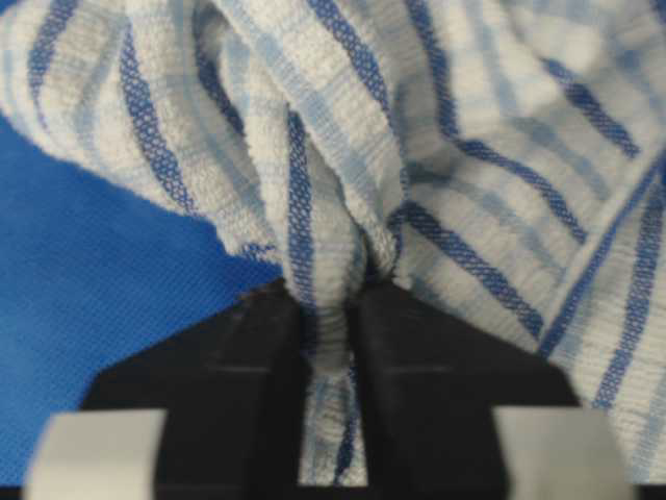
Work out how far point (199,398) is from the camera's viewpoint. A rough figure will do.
8 cm.
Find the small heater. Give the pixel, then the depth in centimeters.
Not found.
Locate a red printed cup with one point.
Not in the image.
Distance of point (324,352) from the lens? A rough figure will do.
13 cm.
